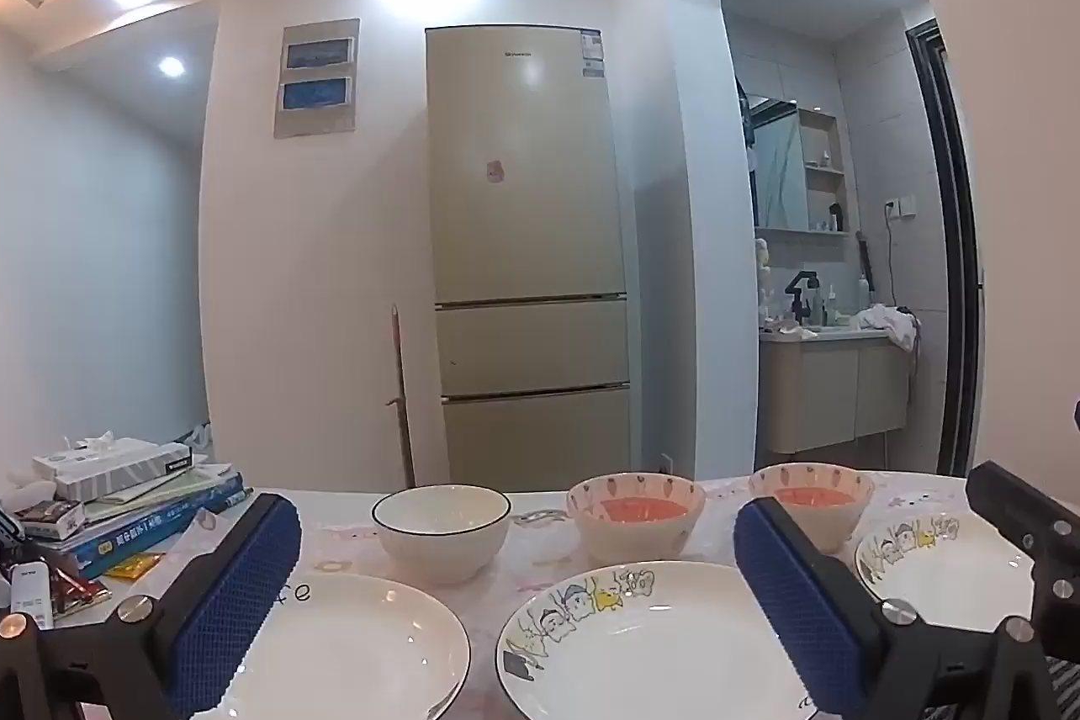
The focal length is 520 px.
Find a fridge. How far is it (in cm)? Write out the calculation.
Location: (526, 236)
Edges: (433, 262), (622, 251)
Size in the image = √((622 − 433)² + (262 − 251)²) = 189 px
Actual size ≈ 50.9 cm
Distance = focal length × actual size / size in the image = 520 × 50.9 / 189 = 140.0 cm
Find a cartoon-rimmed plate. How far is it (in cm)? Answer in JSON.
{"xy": [896, 552], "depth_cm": 32.1}
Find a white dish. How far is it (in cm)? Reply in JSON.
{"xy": [658, 662], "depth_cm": 26.6}
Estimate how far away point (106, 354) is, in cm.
242.8
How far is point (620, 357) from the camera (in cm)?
139.8
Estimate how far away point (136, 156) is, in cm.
262.8
